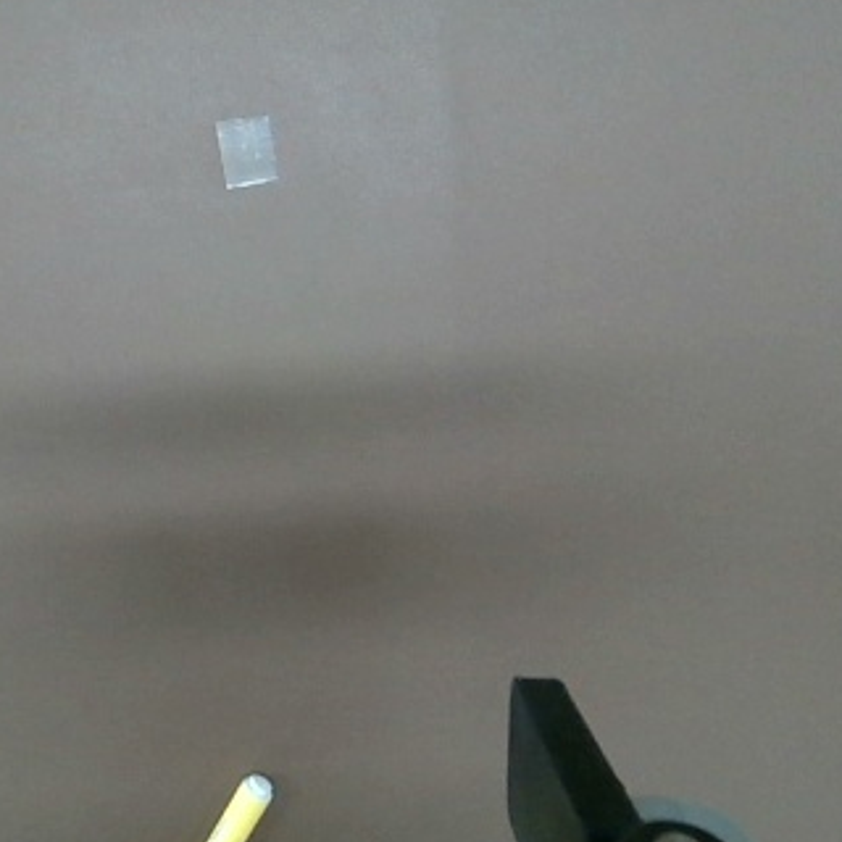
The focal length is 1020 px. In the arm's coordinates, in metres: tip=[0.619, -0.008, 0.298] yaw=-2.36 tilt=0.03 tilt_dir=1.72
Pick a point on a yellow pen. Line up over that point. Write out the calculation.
Yellow pen: at (251, 801)
Going straight down, the gripper lands at: (263, 376)
Offset right in the image ≈ -0.010 m
Offset up in the image ≈ -0.200 m
Image right, in the arm's axes = (cos(yaw), sin(yaw)) = (cos(-2.36), sin(-2.36)) = (-0.710, -0.704)
Image up, in the arm's axes = (-sin(yaw), cos(yaw)) = (0.704, -0.710)
Move = offset right × image right + offset up × image up = -0.010 × (-0.710, -0.704) + (-0.200) × (0.704, -0.710) = (-0.134, 0.149) m
New position = tip + move = (0.619, -0.008) + (-0.134, 0.149) = (0.485, 0.141) m
Length of the move = √((-0.134)² + 0.149²) = 0.200 m
Lined up before moving (within 0.02 m)? 0.200 ≥ 0.02, so no
